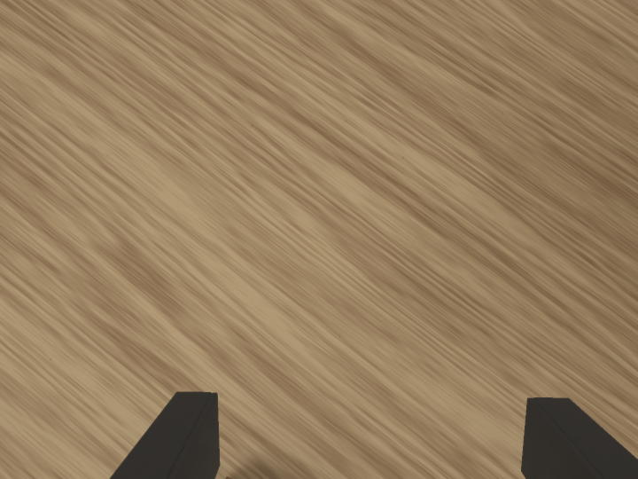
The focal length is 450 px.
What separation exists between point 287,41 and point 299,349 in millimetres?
176

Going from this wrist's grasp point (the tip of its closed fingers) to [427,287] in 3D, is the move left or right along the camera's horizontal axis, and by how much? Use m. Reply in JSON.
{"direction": "right", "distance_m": 0.046}

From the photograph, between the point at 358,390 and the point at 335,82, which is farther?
the point at 335,82

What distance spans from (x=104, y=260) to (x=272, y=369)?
10.5cm

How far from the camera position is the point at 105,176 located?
243 millimetres

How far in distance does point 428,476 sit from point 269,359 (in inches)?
3.82

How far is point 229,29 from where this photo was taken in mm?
264

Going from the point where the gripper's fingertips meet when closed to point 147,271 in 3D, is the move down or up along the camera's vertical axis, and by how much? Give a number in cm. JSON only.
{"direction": "up", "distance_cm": 2.7}

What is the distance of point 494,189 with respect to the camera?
9.93 inches

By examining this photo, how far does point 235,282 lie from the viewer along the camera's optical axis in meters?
0.23

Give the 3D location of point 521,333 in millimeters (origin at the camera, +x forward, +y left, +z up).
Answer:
(237, -107, -49)

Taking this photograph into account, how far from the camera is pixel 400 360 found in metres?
0.23

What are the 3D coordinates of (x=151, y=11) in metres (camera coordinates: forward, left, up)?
(0.264, 0.098, 0.134)

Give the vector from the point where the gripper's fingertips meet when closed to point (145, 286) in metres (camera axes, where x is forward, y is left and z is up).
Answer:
(0.129, 0.102, 0.020)

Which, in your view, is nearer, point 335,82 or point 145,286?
point 145,286

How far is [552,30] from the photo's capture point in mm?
274

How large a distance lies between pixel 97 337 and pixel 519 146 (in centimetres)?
25.1

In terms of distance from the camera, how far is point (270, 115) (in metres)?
0.26

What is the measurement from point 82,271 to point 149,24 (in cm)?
14.7

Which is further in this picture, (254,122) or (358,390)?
(254,122)

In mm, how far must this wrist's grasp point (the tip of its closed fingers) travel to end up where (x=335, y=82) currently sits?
207

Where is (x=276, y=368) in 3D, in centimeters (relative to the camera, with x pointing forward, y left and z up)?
(22.8, 2.1, -6.6)

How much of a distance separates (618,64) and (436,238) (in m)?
0.16

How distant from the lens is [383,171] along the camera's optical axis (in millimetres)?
251

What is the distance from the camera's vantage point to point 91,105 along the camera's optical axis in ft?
0.82
